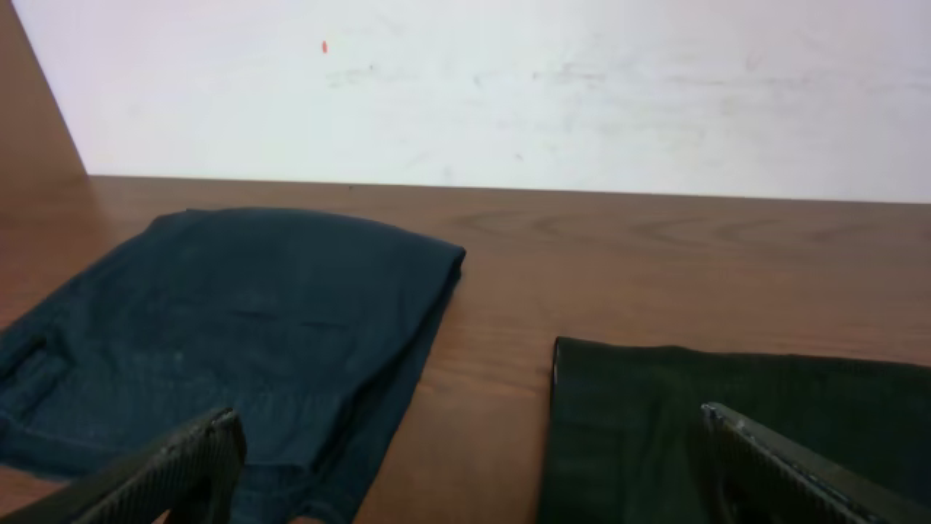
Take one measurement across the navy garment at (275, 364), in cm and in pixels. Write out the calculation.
True size ≈ 24.6 cm
Edge pixels: (37, 307), (410, 397)
Apparent size = √((410 - 37)² + (397 - 307)²) = 384 px
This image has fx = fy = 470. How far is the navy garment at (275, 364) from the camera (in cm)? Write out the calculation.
Depth = focal length × true size / apparent size = 470 × 24.6 / 384 = 30.1 cm
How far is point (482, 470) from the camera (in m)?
0.27
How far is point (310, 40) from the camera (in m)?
0.52
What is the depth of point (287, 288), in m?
0.34
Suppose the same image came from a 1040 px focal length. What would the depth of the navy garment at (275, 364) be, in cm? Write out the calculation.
Depth = focal length × true size / apparent size = 1040 × 24.6 / 384 = 66.6 cm
